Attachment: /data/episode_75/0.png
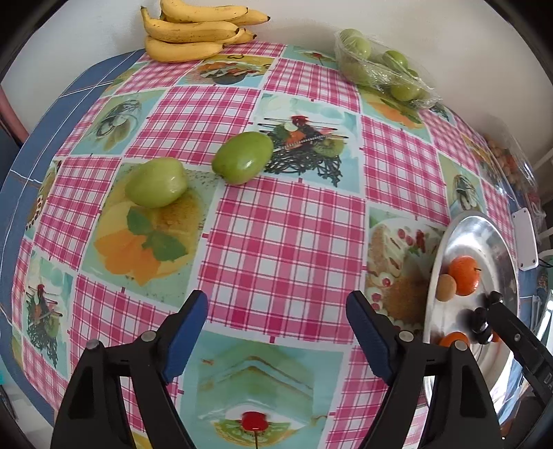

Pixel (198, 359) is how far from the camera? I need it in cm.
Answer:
approx. 13 cm
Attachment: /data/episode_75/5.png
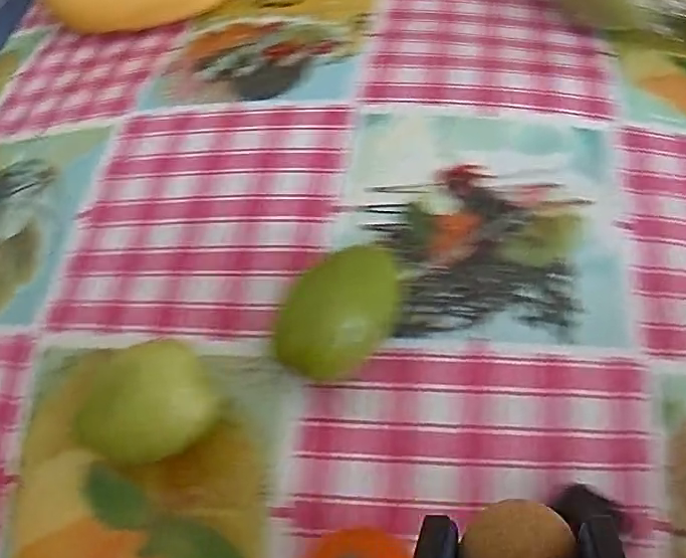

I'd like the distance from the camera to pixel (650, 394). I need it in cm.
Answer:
approx. 20 cm
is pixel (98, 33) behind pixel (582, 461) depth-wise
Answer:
yes
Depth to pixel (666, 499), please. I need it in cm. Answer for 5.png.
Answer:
approx. 18 cm
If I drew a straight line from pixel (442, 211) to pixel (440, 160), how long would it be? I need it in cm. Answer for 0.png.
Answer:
approx. 9 cm
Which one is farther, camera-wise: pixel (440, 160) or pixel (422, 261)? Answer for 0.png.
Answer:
pixel (440, 160)
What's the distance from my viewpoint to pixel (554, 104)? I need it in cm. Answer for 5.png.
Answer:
approx. 28 cm
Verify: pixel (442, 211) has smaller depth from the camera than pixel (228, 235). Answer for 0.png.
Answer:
no
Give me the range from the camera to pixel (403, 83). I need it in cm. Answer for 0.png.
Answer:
approx. 21 cm
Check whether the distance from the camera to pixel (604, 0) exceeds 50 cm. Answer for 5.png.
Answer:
no
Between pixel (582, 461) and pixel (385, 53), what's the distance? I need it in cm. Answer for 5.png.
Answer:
approx. 23 cm
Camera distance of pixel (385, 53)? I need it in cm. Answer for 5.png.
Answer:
approx. 31 cm
